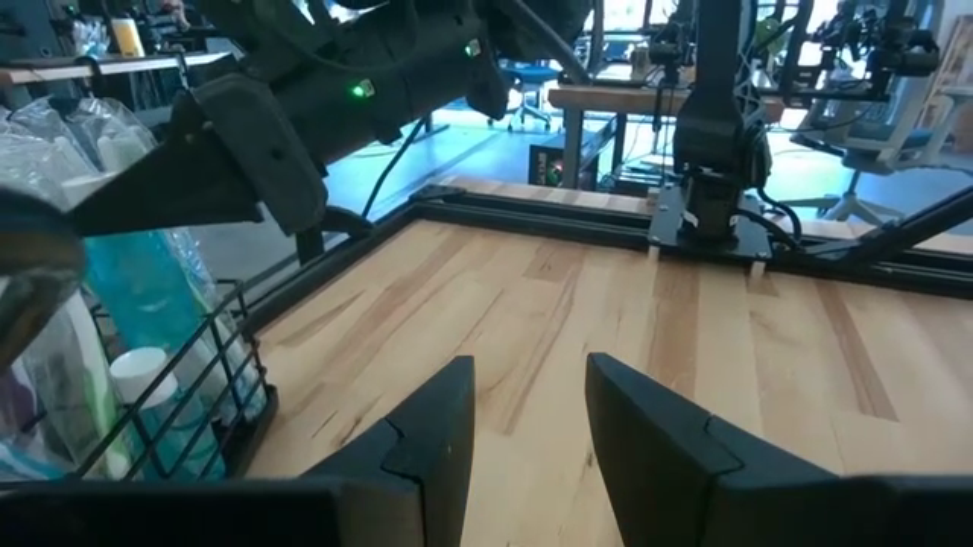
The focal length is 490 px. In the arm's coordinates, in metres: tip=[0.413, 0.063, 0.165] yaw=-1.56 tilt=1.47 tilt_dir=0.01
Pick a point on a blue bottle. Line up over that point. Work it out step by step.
Blue bottle: pixel (137, 366)
Where the gripper would land: below the image
Error right in the image ≈ -0.172 m
Error up in the image ≈ 0.093 m
Image right, in the arm's axes = (cos(yaw), sin(yaw)) = (cos(-1.56), sin(-1.56)) = (0.011, -1.000)
Image up, in the arm's axes = (-sin(yaw), cos(yaw)) = (1.000, 0.011)
Move = error right * image right + error up * image up = -0.172 * (0.011, -1.000) + 0.093 * (1.000, 0.011) = (0.091, 0.173) m
Target = tip + move = (0.413, 0.063) + (0.091, 0.173) = (0.504, 0.236) m
Length of the move = sqrt(0.091^2 + 0.173^2) = 0.195 m
Lined up before the move (within 0.02 m)? 0.195 >= 0.02, so no
